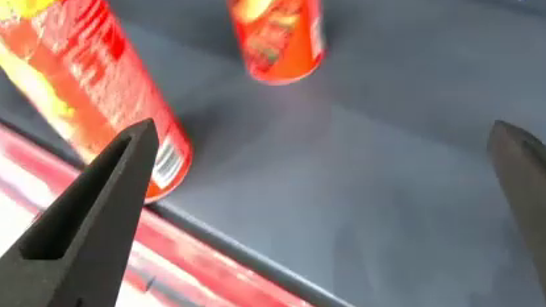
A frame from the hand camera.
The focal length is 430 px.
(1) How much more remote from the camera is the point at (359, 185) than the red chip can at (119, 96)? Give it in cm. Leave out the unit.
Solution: 5.2
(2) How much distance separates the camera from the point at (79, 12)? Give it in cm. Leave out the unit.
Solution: 19.8
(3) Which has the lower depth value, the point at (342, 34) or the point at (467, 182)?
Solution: point at (467, 182)
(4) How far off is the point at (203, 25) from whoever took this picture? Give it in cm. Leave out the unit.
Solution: 41.0
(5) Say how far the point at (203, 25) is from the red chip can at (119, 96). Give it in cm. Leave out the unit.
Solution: 19.3
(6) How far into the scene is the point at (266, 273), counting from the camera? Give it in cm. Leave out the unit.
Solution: 27.4
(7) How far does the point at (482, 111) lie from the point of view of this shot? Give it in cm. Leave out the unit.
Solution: 31.4
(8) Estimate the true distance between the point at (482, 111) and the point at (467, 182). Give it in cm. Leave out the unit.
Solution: 6.5
